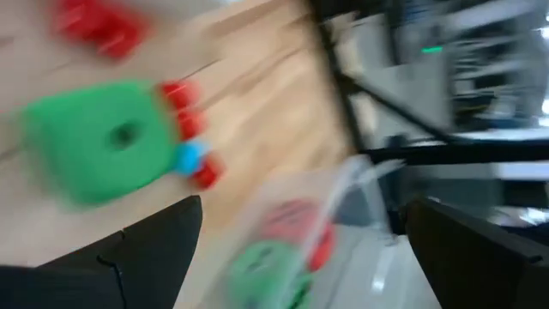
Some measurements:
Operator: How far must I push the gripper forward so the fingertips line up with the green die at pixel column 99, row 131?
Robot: 8.1 cm
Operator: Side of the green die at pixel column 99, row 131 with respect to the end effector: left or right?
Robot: Left
